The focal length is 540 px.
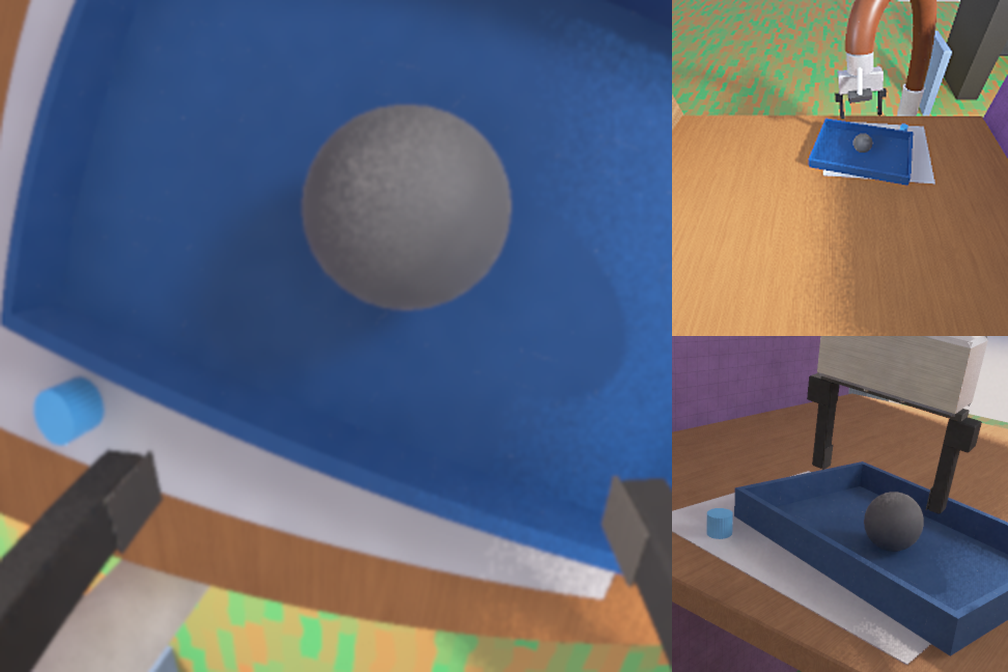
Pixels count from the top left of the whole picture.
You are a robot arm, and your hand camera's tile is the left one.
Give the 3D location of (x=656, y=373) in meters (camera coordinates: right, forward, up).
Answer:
(0.123, 0.180, -0.014)

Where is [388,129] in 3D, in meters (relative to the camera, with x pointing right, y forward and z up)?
(0.013, 0.136, 0.055)

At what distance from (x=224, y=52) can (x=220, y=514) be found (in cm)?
20.8

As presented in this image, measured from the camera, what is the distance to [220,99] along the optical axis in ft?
0.671

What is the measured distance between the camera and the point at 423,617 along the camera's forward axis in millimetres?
231

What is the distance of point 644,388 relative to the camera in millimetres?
182

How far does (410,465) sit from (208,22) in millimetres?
201

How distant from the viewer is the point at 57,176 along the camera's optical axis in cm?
21.1

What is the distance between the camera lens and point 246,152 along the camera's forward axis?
20.6cm

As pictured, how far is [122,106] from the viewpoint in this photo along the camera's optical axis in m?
0.216

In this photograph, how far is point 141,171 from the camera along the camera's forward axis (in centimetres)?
21.9

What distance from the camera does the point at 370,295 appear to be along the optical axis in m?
0.154

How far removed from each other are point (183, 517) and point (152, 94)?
199 mm
